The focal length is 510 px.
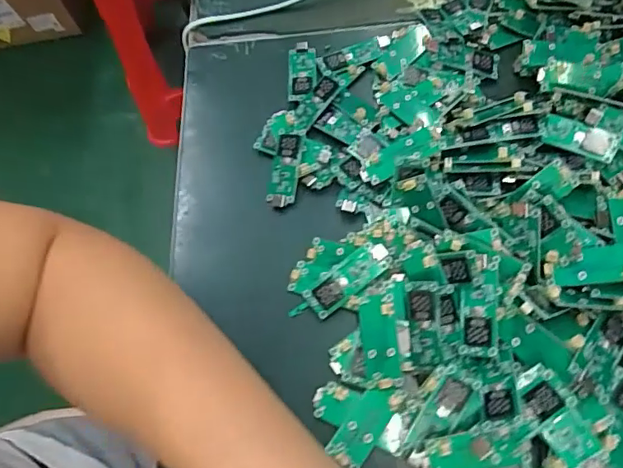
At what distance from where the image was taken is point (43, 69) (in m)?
1.484

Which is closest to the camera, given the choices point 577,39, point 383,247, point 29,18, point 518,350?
point 518,350

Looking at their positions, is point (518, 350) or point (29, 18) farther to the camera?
point (29, 18)

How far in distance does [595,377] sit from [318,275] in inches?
5.89

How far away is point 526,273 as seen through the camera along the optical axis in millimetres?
259

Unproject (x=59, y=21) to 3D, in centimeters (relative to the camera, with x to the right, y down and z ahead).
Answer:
(-64.9, -55.0, 137.1)

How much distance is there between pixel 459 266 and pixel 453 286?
0.041 feet

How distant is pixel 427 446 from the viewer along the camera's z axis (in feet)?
0.790

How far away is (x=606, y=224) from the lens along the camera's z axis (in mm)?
260

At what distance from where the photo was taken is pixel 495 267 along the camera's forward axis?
26.1 centimetres

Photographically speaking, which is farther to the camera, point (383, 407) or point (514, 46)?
point (514, 46)

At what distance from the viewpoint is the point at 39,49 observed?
4.789 ft

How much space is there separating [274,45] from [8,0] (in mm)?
1248

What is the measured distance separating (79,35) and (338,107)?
134.1 centimetres

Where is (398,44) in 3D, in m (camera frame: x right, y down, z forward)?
(0.060, -0.129, 0.350)

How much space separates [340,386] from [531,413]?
3.69 inches

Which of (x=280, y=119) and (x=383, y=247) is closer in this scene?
(x=383, y=247)

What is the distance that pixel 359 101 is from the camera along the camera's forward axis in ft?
1.111

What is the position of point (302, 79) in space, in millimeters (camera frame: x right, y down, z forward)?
(-6, -106, 353)

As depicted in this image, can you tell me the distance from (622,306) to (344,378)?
0.146m

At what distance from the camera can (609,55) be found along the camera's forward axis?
0.318m

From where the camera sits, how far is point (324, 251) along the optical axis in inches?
11.74

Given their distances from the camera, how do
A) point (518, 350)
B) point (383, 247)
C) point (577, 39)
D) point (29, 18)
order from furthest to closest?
point (29, 18) → point (577, 39) → point (383, 247) → point (518, 350)
